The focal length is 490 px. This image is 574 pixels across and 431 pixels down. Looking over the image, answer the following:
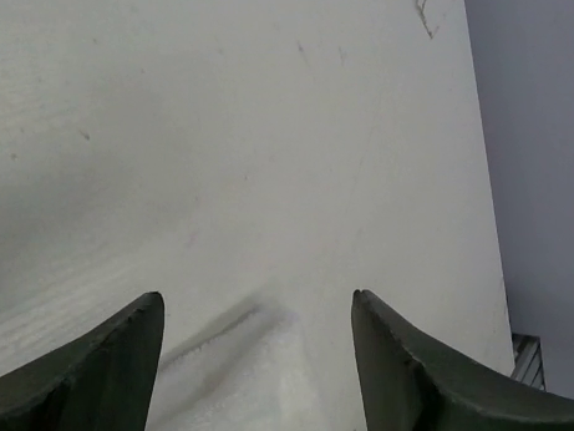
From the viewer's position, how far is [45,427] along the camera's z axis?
71 mm

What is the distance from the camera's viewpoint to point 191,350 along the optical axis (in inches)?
9.74

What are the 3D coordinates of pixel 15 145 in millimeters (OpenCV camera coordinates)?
(-105, -27, 186)

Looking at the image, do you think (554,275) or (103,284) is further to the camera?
(554,275)

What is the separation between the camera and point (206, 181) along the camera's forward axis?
252mm

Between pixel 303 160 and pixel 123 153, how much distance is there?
0.400 feet

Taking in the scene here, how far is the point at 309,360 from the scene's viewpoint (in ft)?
1.04

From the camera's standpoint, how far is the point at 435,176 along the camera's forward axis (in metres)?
0.44

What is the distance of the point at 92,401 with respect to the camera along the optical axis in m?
0.09

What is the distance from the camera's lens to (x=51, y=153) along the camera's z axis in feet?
0.64

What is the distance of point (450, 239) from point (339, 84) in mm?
211

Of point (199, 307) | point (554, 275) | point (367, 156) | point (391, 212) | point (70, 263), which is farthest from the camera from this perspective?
point (554, 275)

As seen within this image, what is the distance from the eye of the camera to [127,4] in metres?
0.22

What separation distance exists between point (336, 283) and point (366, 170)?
8.7 cm

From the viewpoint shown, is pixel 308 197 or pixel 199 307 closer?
pixel 199 307

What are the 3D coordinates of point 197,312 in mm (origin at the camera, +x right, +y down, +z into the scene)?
(-46, 50, 250)

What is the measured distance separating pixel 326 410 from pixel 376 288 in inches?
3.81

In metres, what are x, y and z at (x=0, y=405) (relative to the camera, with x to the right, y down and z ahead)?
(-0.041, 0.027, 0.069)

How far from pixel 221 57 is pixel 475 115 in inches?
13.34

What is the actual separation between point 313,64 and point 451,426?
0.904 ft

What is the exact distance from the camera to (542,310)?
24.90 inches

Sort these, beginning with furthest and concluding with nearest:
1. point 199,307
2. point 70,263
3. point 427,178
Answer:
point 427,178
point 199,307
point 70,263

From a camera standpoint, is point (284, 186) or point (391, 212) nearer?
point (284, 186)
